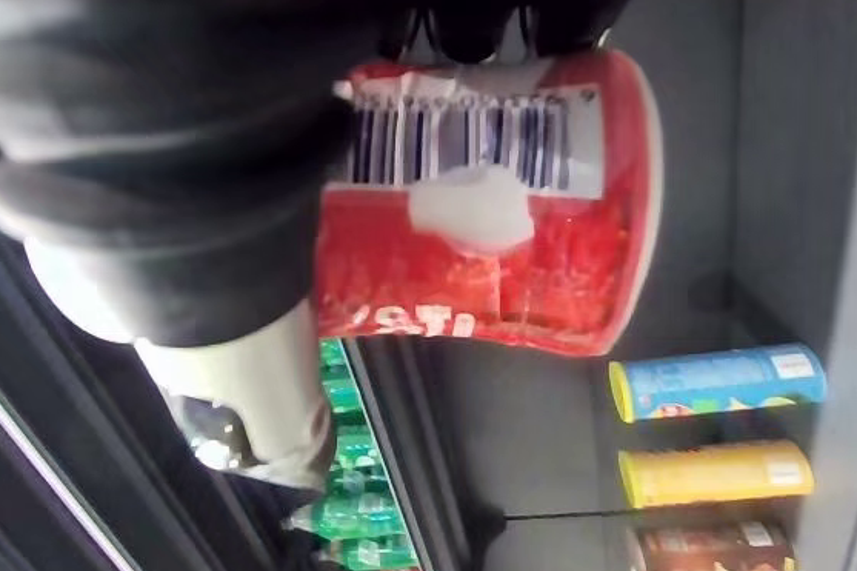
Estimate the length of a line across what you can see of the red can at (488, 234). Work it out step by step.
Actual span ≈ 5.2 cm
Endpoints: (481, 337), (501, 67)
Span in the image = √((501 - 481)² + (337 - 67)²) = 271 px
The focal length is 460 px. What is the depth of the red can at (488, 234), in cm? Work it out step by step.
Distance = focal length · actual span / span in the image = 460 · 5.2 / 271 = 8.8 cm
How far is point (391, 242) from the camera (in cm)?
8.8
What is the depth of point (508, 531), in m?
0.876
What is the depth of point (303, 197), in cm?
6.3
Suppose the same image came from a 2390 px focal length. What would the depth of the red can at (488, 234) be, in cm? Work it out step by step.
Distance = focal length · actual span / span in the image = 2390 · 5.2 / 271 = 45.9 cm
